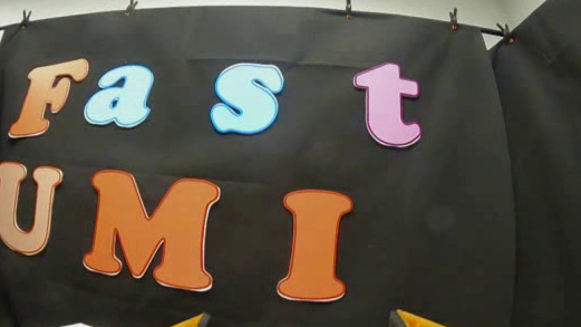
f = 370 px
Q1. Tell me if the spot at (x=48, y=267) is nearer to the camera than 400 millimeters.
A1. no

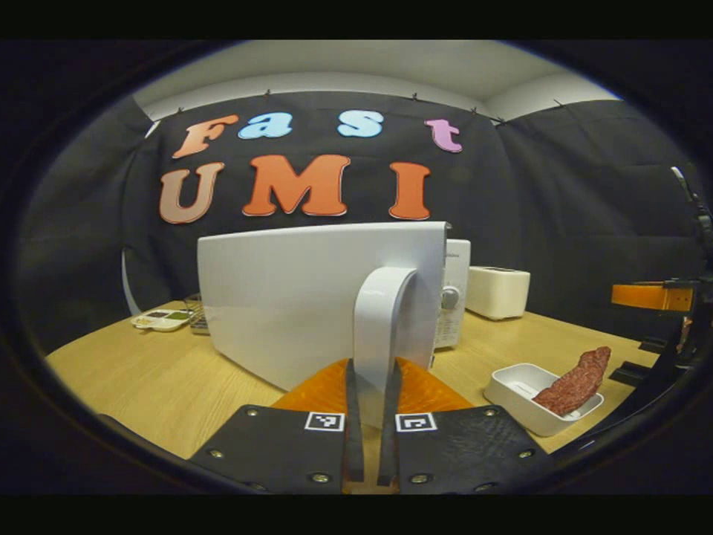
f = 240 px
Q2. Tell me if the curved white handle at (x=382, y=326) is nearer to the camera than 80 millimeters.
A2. no

